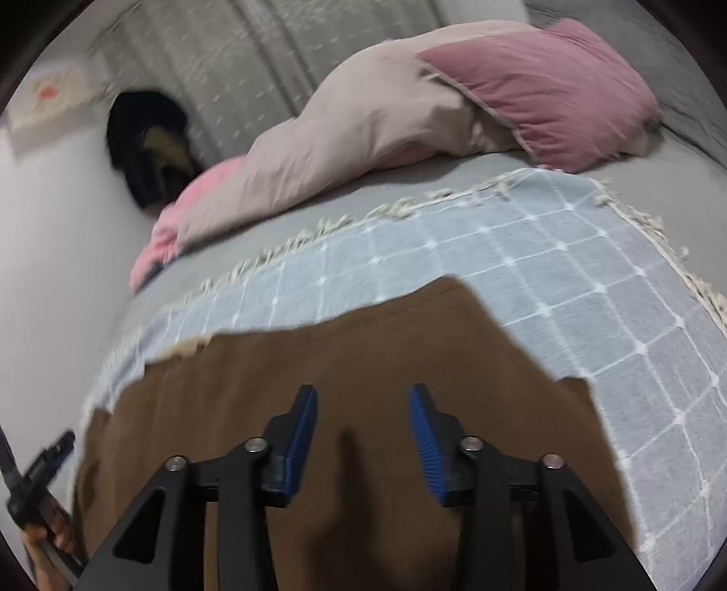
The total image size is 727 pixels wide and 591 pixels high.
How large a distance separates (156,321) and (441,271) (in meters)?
0.534

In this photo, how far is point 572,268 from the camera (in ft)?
0.776

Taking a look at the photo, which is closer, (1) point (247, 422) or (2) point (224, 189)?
(1) point (247, 422)

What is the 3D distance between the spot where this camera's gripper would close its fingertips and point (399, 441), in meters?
0.053

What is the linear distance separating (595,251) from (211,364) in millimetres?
434

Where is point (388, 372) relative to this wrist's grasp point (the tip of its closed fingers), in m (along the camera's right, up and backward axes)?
(0.014, -0.007, -0.063)

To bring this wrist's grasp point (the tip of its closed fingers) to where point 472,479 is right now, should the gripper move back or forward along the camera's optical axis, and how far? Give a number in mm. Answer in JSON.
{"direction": "back", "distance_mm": 66}

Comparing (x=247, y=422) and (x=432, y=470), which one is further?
(x=247, y=422)

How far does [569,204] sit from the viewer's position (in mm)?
292

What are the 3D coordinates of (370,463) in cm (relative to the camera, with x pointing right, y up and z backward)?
(0.2, -9.2, -15.0)

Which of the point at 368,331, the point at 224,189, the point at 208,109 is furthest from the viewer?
the point at 208,109

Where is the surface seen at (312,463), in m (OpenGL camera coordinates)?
(-0.035, -0.100, -0.160)

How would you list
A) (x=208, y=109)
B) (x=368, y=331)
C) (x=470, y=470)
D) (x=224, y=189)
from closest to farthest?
(x=470, y=470) → (x=368, y=331) → (x=224, y=189) → (x=208, y=109)

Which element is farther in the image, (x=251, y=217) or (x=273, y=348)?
(x=251, y=217)

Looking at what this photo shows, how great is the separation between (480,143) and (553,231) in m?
0.290

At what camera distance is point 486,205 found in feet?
1.172

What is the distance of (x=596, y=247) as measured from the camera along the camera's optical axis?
0.783ft

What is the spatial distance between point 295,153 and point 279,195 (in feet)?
0.334

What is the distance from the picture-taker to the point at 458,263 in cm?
29.8

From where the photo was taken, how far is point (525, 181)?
326 millimetres

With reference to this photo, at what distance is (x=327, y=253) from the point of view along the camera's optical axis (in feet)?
1.298

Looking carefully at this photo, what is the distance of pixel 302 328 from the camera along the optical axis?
0.836 ft

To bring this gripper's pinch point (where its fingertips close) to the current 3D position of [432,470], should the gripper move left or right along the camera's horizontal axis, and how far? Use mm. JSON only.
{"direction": "right", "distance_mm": 20}

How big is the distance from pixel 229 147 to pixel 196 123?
0.381 m

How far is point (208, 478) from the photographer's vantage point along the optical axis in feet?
0.207

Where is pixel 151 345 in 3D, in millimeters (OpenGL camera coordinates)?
(-396, -65, -397)

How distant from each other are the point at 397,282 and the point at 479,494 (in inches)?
10.47
